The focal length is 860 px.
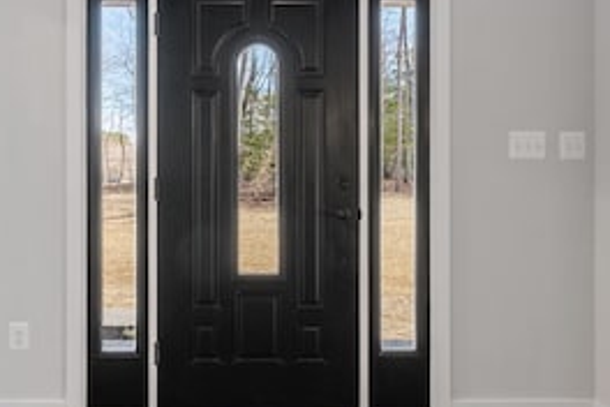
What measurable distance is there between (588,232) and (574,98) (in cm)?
62

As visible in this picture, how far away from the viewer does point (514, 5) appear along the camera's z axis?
396cm

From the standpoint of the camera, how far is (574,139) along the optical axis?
3.97 meters

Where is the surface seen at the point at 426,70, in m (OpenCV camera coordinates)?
(0.56, -0.62, 3.99)

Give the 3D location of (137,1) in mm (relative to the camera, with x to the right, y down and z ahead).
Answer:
(-783, -942, 3959)

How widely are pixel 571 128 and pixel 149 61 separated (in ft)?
6.46

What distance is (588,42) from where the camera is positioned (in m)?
3.98

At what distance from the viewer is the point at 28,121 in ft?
12.7

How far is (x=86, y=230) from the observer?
3.92 m

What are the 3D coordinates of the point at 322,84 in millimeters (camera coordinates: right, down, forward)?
(77, -554, 3992)

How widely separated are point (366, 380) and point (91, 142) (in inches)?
66.7

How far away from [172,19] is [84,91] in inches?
20.6

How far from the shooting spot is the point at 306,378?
13.3 ft

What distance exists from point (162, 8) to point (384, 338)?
1.85m

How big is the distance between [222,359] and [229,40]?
1493mm

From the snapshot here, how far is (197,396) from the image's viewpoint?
4.02m

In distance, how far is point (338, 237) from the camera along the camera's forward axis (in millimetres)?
4006

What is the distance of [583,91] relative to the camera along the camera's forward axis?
13.1 ft
